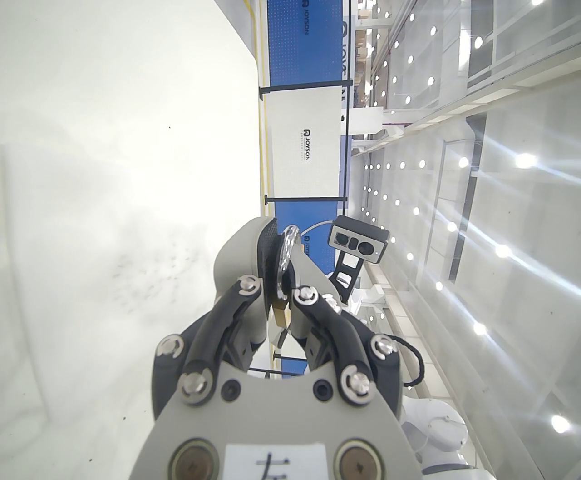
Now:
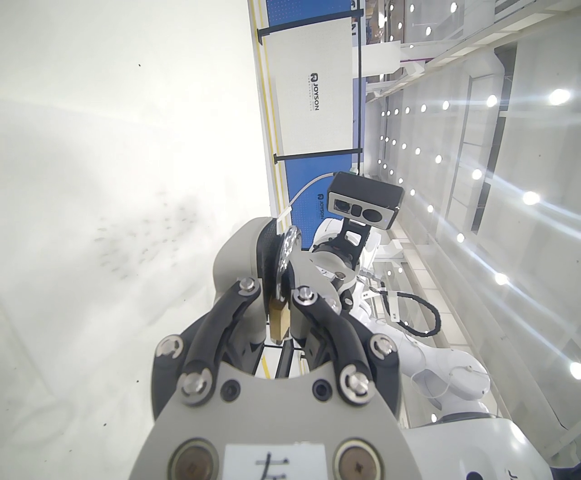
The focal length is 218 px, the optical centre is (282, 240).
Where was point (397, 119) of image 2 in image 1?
[379, 173]
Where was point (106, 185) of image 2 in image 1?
[130, 227]
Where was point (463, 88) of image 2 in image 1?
[438, 150]
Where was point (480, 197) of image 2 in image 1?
[456, 248]
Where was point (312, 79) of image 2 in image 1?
[305, 134]
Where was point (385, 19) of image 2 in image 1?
[370, 87]
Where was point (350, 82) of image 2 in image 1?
[338, 138]
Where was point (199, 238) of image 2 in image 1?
[197, 276]
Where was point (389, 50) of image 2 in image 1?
[373, 114]
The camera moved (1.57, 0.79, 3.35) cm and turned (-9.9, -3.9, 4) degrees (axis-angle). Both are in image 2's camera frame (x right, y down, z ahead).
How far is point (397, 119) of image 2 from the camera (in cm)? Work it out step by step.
In image 1: (379, 173)
Lens distortion: small
With the camera's turn undone = (379, 173) rotated by (9.9, 3.9, -4) degrees = (399, 118)
Parallax in x = 399 - 397 = 2 px, too small to triangulate
Depth by eye ≈ 619.9 cm
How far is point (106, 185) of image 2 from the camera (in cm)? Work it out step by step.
In image 1: (130, 227)
Lens distortion: too large to triangulate
Depth by eye ≈ 18.0 cm
